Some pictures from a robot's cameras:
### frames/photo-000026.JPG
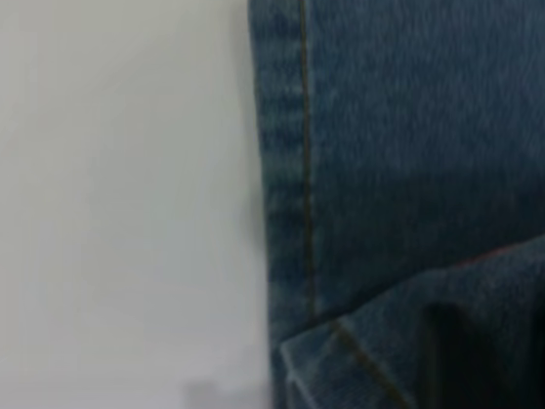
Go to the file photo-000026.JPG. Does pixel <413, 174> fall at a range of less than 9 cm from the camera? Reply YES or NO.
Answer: NO
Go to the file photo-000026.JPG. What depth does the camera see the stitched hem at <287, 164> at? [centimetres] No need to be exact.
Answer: 15 cm
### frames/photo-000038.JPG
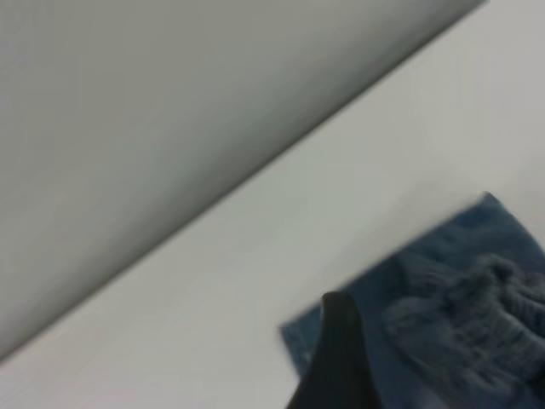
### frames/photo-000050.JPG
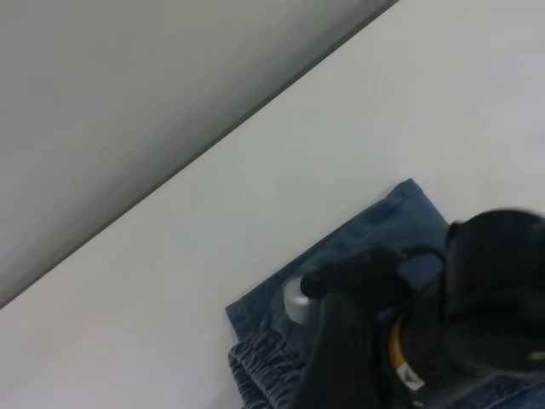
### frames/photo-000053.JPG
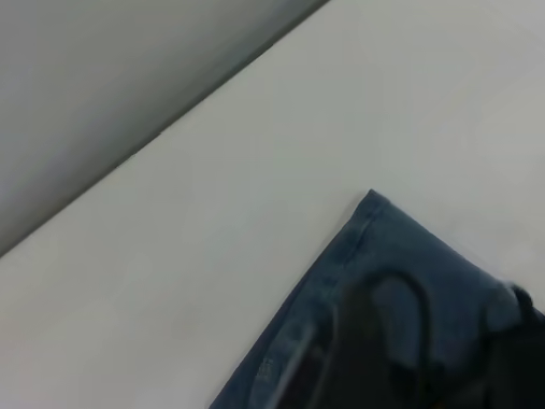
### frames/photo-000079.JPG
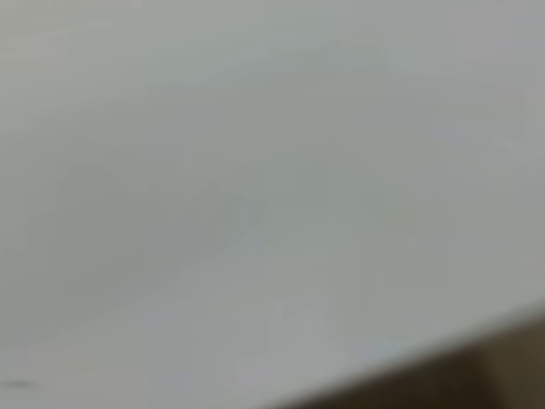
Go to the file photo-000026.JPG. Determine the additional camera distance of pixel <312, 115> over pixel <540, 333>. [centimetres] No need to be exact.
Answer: 4 cm
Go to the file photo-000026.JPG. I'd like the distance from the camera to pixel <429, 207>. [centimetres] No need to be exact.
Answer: 15 cm
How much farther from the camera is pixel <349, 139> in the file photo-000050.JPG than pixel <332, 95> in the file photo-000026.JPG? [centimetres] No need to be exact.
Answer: 36 cm
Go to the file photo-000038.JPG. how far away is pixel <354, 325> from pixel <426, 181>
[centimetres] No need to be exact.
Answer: 39 cm
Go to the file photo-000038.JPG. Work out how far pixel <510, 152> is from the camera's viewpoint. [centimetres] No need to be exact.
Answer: 47 cm
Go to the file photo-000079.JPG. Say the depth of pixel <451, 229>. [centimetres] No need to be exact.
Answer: 41 cm
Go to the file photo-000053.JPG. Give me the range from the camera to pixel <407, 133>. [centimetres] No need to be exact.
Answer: 50 cm
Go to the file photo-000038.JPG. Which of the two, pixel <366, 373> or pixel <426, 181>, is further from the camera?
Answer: pixel <426, 181>
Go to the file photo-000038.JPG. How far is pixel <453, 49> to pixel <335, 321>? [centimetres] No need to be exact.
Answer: 49 cm
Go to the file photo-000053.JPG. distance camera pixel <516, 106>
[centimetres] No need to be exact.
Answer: 50 cm
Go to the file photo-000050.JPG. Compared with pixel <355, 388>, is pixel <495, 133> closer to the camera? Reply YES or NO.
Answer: NO
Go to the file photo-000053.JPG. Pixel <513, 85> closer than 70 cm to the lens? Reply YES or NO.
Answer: YES
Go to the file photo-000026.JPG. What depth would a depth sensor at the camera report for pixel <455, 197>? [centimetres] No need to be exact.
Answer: 15 cm
